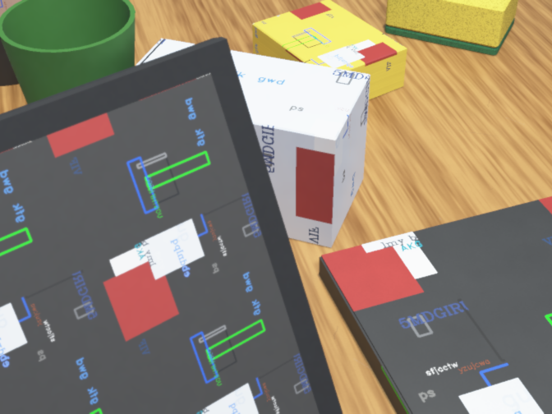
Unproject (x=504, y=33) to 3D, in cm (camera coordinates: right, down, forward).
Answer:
(17.0, -12.9, 62.8)

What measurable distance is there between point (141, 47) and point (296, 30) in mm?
126

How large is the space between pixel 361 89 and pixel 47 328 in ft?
0.861

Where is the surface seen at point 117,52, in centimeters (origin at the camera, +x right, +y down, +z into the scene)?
(-9.0, -8.7, 47.7)

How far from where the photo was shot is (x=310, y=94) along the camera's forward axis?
1.472 ft

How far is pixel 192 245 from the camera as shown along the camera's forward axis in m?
0.256

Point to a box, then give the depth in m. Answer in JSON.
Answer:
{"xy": [333, 43], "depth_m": 0.576}

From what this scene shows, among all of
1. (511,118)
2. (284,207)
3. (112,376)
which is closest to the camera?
(112,376)

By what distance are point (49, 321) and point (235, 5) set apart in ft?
1.630

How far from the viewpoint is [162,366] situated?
255 millimetres

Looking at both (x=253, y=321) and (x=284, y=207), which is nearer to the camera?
(x=253, y=321)

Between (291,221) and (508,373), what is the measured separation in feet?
0.471

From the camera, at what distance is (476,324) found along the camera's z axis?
0.403m

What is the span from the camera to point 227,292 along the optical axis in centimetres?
26.4

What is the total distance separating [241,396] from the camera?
0.887ft

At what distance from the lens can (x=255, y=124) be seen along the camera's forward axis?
1.410ft

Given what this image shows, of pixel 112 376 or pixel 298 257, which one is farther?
pixel 298 257

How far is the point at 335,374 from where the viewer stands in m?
0.398
